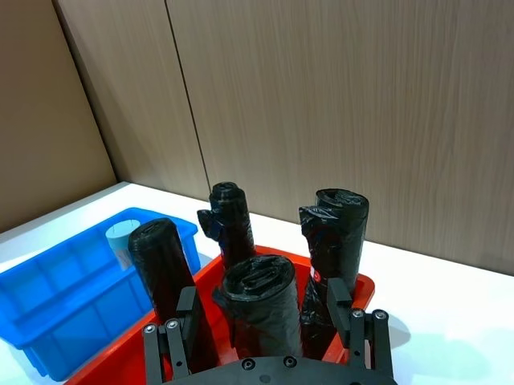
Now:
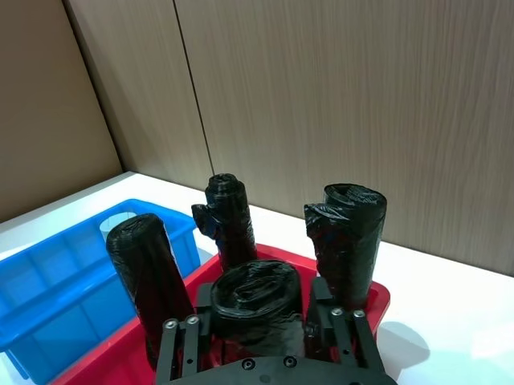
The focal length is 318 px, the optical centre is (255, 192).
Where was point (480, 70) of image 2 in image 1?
[445, 89]
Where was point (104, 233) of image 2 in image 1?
[111, 239]
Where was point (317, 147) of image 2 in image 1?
[306, 155]
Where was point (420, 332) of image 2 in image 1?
[402, 318]
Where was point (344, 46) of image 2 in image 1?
[329, 66]
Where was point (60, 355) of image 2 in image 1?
[76, 353]
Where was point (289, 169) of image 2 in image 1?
[281, 176]
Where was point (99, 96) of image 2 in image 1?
[94, 109]
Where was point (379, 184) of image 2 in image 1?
[363, 188]
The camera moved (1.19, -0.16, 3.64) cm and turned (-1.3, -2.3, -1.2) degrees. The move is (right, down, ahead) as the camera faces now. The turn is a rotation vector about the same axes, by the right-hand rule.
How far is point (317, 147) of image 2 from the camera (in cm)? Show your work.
Match in image 1: (306, 155)
Lens distortion: small
With the camera's turn undone = (306, 155) rotated by (1.3, 2.3, 1.2) degrees = (320, 149)
Parallax in x = 320 - 317 = 3 px, too small to triangulate
Depth ~ 44.4 cm
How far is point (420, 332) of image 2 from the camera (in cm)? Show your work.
Match in image 1: (402, 318)
Lens distortion: small
With the camera's turn undone = (402, 318) rotated by (1.3, 2.3, 1.2) degrees = (414, 315)
Parallax in y = 315 - 332 = -17 px
Pixels from centre = 315 - 192 = 123 px
Depth = (focal length * move down - pixels from centre * move ahead) / parallax = (318 * (-0.16) - 123 * 3.64) / (-17) = (-50.88 - 447.72) / (-17) = -498.6 / (-17) = 29.3 cm
